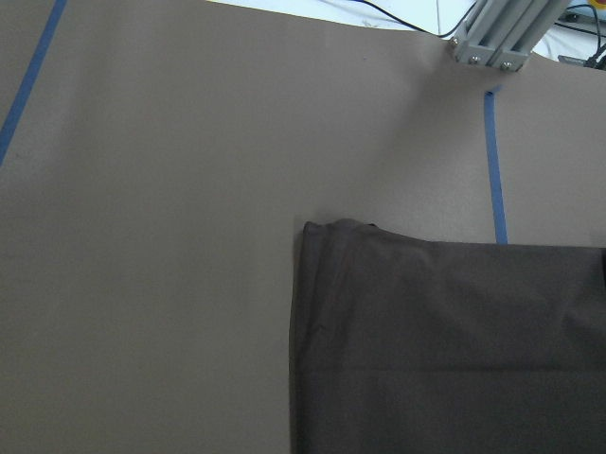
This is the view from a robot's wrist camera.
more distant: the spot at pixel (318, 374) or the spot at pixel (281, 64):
spot at pixel (281, 64)
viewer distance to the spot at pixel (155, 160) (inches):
13.6
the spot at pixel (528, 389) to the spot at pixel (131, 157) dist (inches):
13.5
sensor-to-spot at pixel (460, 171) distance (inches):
15.0
